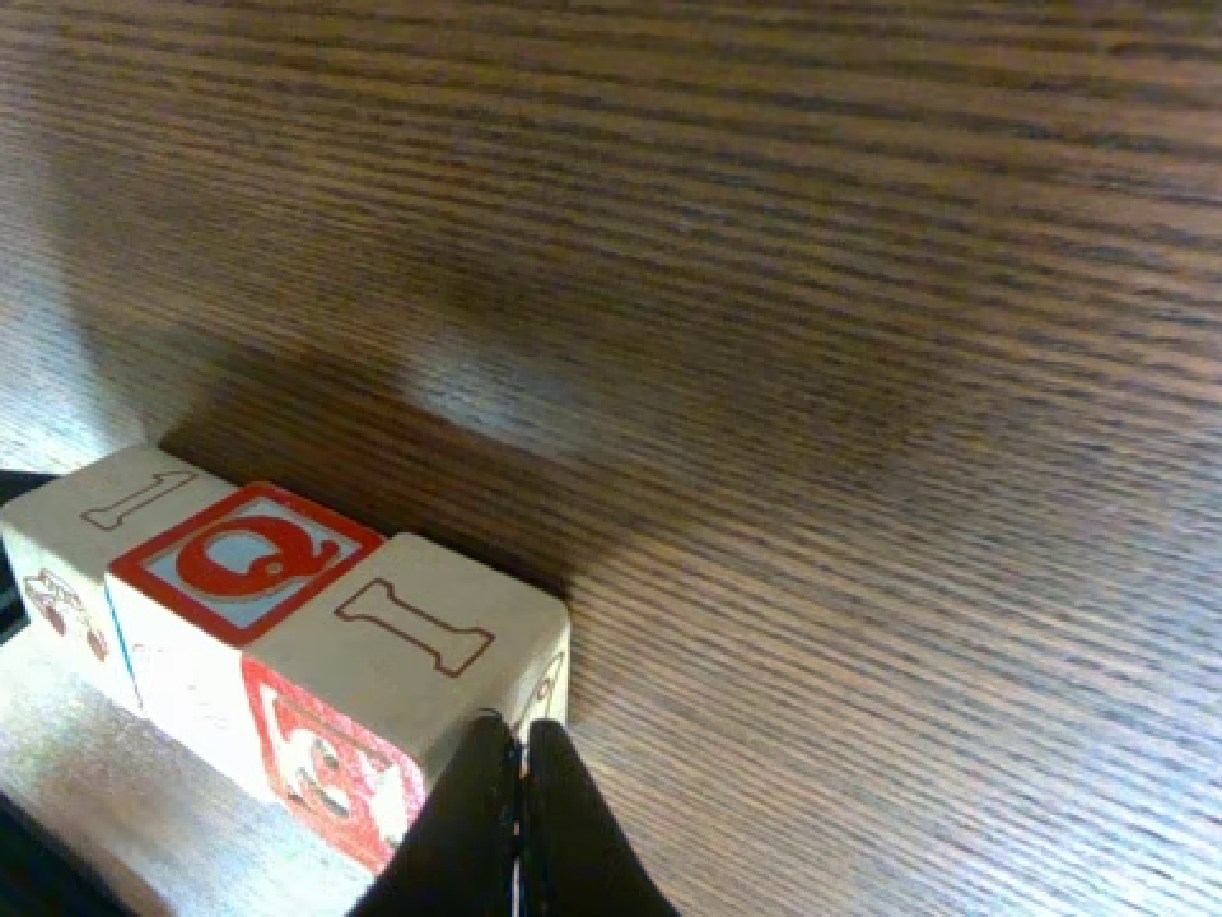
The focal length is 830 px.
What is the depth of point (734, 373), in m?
0.086
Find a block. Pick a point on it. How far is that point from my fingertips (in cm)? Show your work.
Where the fingertips would meet: pixel (510, 759), depth ≈ 9.5 cm
Block: pixel (120, 500), depth ≈ 13.2 cm
Ahead = object depth - fingertip depth = 13.2 - 9.5 = 3.7 cm
Right of the fingertips ≈ -6.2 cm
Down from the fingertips ≈ -2.8 cm
Total distance = √(ahead² + right² + down²) = √(3.7² + (-6.2)² + (-2.8)²) = 7.7 cm
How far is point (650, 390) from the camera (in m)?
0.092
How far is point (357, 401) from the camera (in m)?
0.119
